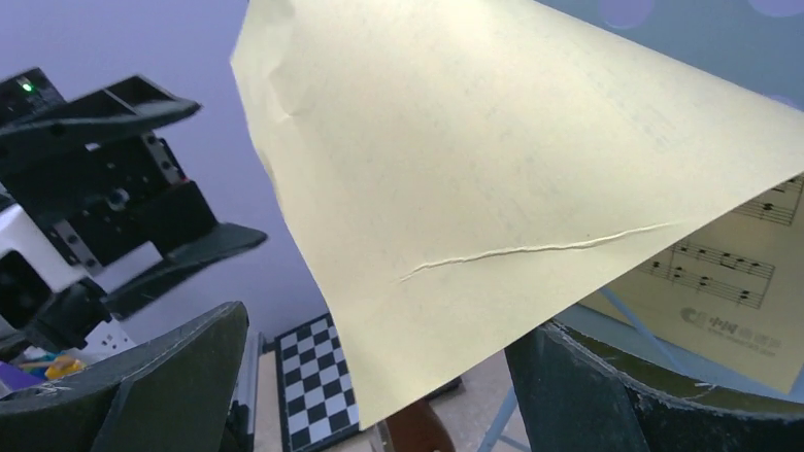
- Estimate the distance from the fingertips to the yellow music sheet at (711,292). I need it in millimetres.
- approximately 154 millimetres
